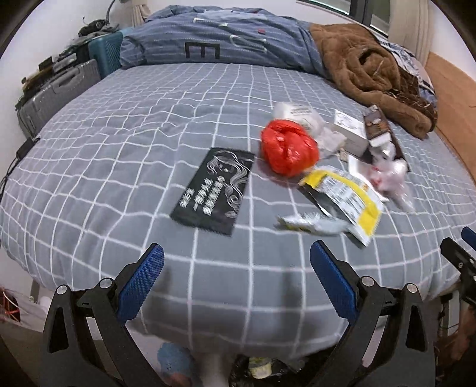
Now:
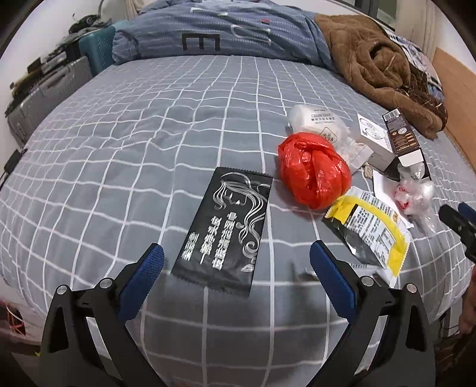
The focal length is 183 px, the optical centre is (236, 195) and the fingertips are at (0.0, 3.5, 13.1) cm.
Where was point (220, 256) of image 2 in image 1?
[210, 205]
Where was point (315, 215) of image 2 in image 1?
[291, 184]
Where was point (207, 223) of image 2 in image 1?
[201, 183]
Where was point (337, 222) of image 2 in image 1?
[308, 186]
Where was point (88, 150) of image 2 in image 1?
[103, 136]
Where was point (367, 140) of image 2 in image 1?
[341, 129]
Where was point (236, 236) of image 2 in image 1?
[223, 191]
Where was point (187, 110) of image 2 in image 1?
[189, 107]
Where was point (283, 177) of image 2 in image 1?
[264, 154]
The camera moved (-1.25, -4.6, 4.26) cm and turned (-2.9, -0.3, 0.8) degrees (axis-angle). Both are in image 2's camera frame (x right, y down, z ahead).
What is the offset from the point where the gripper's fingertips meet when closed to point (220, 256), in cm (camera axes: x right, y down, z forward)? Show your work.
In image 1: (210, 205)
Lens distortion: small
Corrected for the turn = (210, 205) rotated by (2.9, 0.3, -0.8) degrees = (211, 196)
Disparity in y = 196 - 256 = -60 px
Pixels from centre = 196 - 195 = 1 px
Depth = (focal length * move down - pixels from centre * move ahead) / disparity = (183 * (-4.6) - 1 * 4.26) / (-60) = (-841.8 - 4.26) / (-60) = -846.06 / (-60) = 14.1 cm
Right of the camera: about -1.3 cm
Down from the camera: about 4.9 cm
Offset = (right, down, depth) - fingertips = (-1.3, 4.9, 14.1) - (0.0, 3.5, 13.1) = (-1.3, 1.4, 1.0) cm
Between the fingers? maybe
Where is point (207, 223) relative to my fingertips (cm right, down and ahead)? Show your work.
In image 1: (201, 183)
Lens distortion: small
Corrected for the turn = (201, 183) rotated by (2.9, 0.3, -0.8) degrees = (202, 174)
Disparity in y = 174 - 223 = -49 px
Pixels from centre = 174 - 195 = -21 px
Depth = (focal length * move down - pixels from centre * move ahead) / disparity = (183 * (-4.6) - (-21) * 4.26) / (-49) = (-841.8 - (-89.46)) / (-49) = -752.34 / (-49) = 15.4 cm
Right of the camera = (x - centre x) * depth / focal length = (207 - 236) * 15.4 / 183 = -2.4 cm
Down from the camera = (y - centre y) * depth / focal length = (223 - 195) * 15.4 / 183 = 2.4 cm
Offset = (right, down, depth) - fingertips = (-2.4, 2.4, 15.4) - (0.0, 3.5, 13.1) = (-2.4, -1.1, 2.3) cm
Between the fingers? no
